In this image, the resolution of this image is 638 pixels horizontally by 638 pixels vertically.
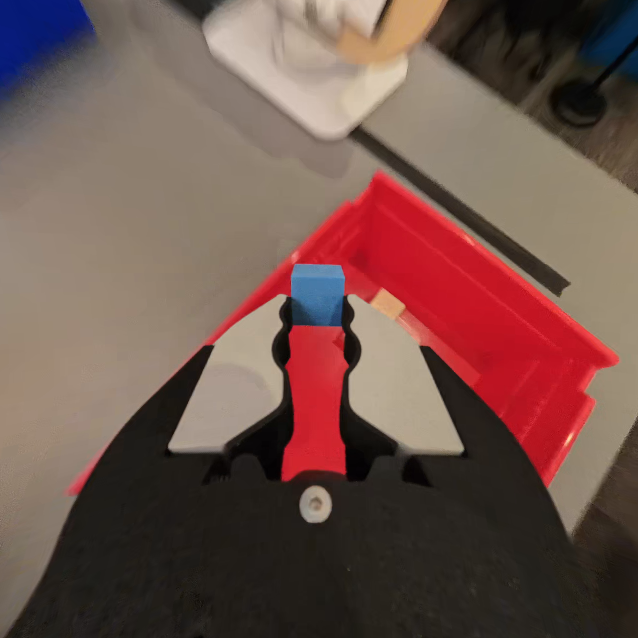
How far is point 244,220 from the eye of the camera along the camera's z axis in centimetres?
29.5

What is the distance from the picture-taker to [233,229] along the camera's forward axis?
11.52 inches

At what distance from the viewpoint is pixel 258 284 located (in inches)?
11.14

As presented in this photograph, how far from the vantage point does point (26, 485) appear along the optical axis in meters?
0.235

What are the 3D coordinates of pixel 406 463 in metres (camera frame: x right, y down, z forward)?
(0.021, 0.034, 0.063)

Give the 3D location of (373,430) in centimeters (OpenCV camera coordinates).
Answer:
(1.4, 2.8, 6.6)

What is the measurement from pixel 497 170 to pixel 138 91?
1.447 ft

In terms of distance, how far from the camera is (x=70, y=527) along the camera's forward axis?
0.049m

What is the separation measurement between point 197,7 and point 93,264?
1.193ft

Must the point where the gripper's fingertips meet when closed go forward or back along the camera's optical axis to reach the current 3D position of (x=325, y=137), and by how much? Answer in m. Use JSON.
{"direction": "forward", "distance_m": 0.178}

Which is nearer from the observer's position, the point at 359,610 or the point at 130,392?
the point at 359,610

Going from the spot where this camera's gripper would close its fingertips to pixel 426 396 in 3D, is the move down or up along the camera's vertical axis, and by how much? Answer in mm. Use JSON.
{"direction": "down", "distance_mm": 32}

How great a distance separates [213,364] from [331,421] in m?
0.200

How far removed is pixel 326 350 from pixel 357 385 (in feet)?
0.637

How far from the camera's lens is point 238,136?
31.5 cm

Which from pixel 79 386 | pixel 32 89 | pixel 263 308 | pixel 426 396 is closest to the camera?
pixel 426 396

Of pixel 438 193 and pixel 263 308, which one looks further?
pixel 438 193

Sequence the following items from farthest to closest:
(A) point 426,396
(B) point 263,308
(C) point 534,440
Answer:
1. (C) point 534,440
2. (B) point 263,308
3. (A) point 426,396

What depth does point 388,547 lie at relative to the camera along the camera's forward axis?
1.74 inches

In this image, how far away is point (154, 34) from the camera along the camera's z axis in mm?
335

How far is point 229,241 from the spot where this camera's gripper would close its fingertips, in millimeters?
191

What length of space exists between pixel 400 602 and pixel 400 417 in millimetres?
36

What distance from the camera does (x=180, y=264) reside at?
28.1cm

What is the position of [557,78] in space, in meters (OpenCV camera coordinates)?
(1.089, -1.098, 1.220)

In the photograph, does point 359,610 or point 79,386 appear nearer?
point 359,610

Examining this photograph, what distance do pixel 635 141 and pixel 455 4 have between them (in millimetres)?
1025

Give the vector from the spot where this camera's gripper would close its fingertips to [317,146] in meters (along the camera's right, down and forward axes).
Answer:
(-0.002, -0.196, 0.176)
